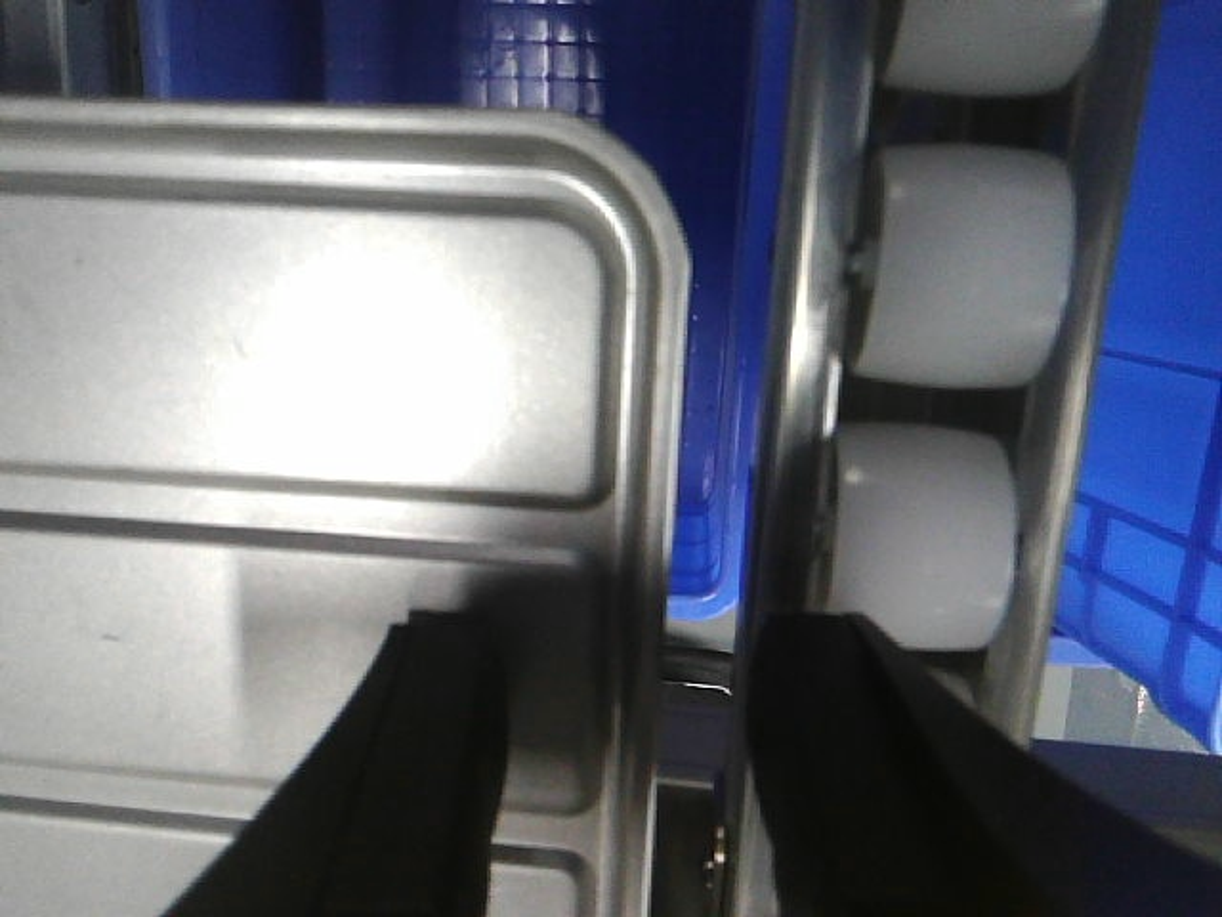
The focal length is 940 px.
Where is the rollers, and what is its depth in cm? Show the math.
Pixel: (934, 535)
Edges: (836, 533), (1015, 542)
Size in the image = √((1015 - 836)² + (542 - 533)²) = 179 px
Physical size ≈ 2.3 cm
Distance from the camera = focal length × physical size / size in the image = 940 × 2.3 / 179 = 12.1 cm
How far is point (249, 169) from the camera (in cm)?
11.3
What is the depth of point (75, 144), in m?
0.113
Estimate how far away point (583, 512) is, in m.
0.123
